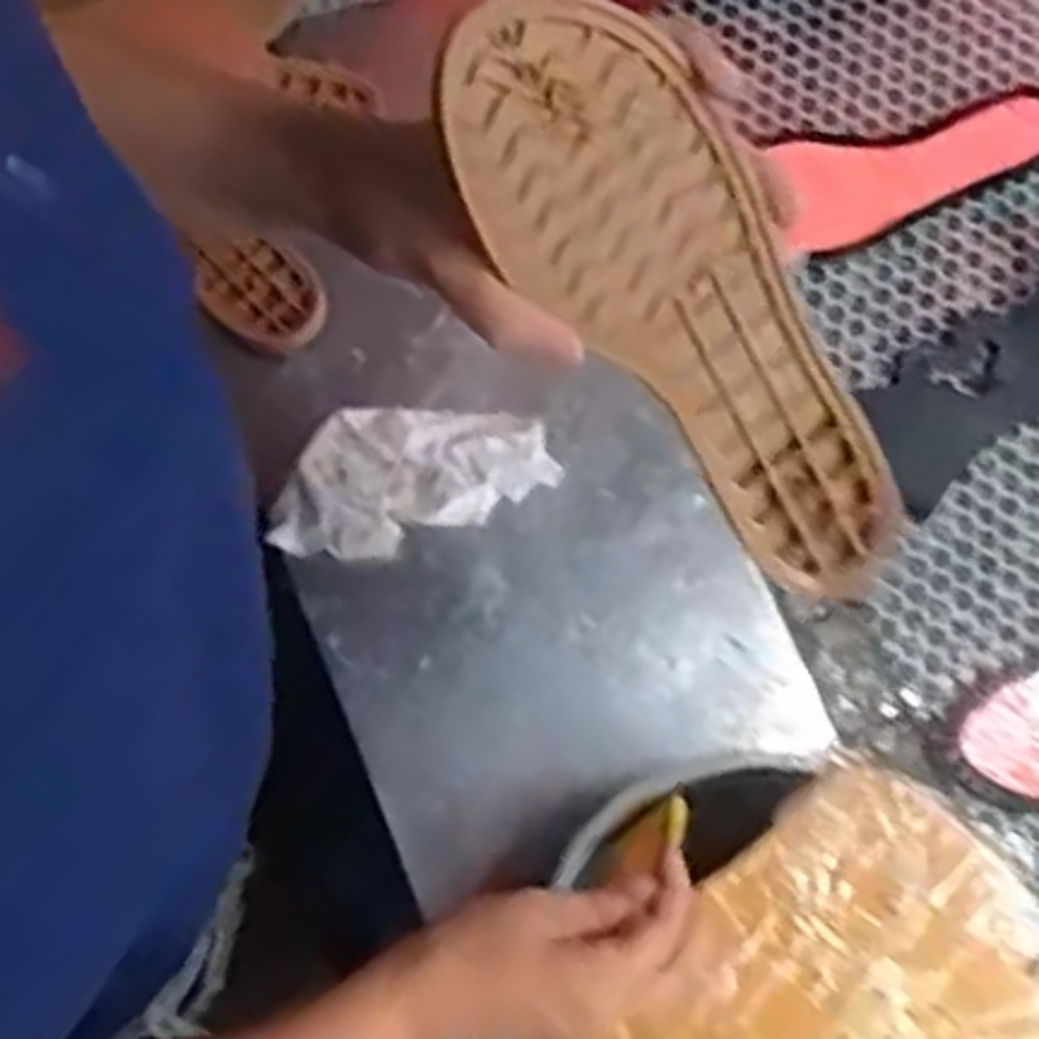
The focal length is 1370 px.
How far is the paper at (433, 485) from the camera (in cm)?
72.5
